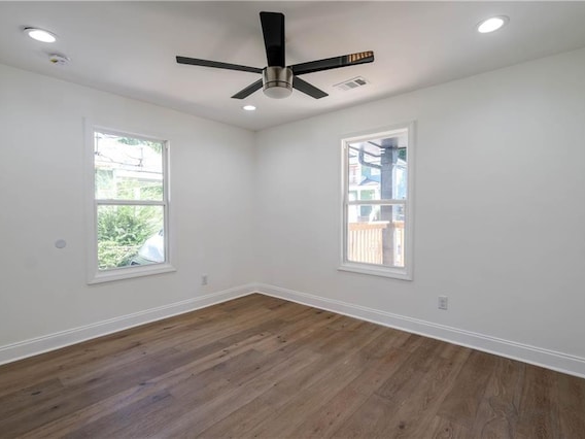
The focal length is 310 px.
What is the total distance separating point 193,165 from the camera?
13.4 feet

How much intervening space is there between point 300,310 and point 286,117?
2581mm

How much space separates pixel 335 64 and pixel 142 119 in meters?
2.56

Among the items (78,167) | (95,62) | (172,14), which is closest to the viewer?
(172,14)

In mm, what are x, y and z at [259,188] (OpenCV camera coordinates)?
(-527, -496, 4873)

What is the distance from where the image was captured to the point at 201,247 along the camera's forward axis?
165 inches

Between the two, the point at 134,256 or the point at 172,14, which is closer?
the point at 172,14

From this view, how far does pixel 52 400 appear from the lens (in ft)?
7.14

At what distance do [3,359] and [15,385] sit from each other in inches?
20.7

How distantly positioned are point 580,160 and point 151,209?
4226 mm

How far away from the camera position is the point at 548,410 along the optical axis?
2.03 metres

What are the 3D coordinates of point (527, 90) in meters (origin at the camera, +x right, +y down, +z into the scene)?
(2.02, -1.11, 2.63)

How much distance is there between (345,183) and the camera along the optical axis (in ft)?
12.9

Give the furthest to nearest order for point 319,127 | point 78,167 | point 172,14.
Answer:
point 319,127 > point 78,167 > point 172,14

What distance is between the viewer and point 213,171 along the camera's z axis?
14.3ft

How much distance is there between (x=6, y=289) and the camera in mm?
2727

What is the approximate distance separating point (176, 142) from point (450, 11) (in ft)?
10.4

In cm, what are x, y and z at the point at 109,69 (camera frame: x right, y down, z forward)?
(-162, -133, 276)

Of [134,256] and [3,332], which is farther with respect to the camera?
[134,256]

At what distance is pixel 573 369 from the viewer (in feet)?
8.04

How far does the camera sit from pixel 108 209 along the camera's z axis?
11.1 ft

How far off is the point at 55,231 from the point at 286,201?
2696 mm
